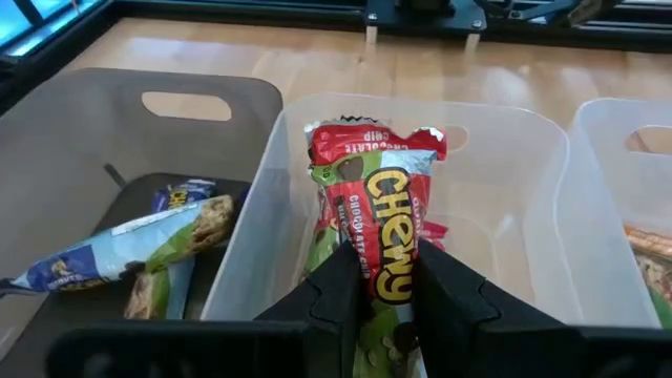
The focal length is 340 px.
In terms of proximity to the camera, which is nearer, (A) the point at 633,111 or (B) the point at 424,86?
(A) the point at 633,111

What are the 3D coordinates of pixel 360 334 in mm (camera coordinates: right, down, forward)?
(6, 36, 87)

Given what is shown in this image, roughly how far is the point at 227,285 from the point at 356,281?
6.8cm

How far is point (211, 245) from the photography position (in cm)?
17.9

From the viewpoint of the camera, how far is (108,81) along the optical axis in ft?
0.67

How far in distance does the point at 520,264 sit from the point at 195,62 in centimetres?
34.9

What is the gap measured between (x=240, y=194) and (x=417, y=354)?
0.586 feet

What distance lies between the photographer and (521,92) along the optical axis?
315 mm

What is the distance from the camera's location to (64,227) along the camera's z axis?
7.98 inches

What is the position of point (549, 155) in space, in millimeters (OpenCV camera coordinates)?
(111, -19, 178)

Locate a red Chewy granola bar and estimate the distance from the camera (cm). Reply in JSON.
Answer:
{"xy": [377, 211], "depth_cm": 8.8}

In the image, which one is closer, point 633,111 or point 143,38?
point 633,111

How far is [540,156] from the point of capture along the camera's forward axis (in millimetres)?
182

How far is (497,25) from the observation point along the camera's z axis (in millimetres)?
356

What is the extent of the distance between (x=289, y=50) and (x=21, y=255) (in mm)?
286

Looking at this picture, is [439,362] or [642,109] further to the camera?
[642,109]

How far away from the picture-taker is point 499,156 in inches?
7.47

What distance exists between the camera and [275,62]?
34.9 centimetres
